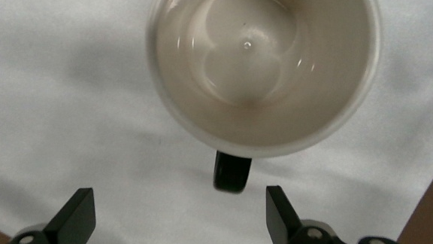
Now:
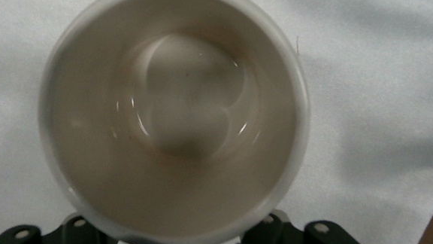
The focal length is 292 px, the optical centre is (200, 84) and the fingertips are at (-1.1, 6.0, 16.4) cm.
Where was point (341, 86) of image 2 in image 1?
[396, 0]
